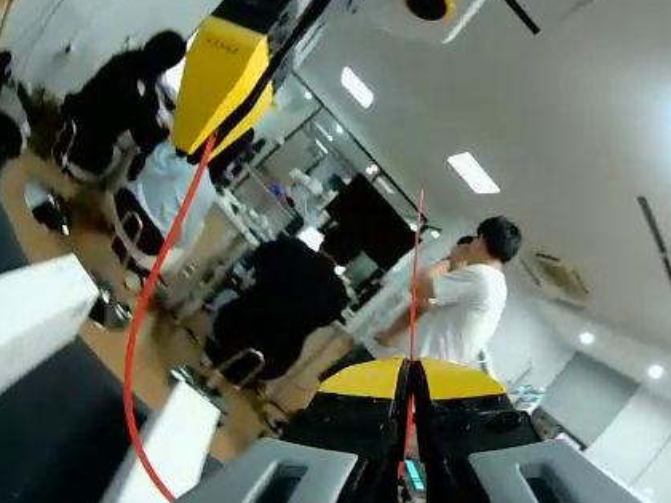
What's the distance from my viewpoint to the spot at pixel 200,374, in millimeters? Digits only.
1661
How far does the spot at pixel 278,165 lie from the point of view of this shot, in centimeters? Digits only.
540.0
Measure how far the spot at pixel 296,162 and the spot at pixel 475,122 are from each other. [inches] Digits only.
133.7
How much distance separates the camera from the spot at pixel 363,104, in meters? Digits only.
4.601
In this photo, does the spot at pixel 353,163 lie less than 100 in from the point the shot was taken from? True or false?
False
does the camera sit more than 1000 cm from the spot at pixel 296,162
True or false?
False
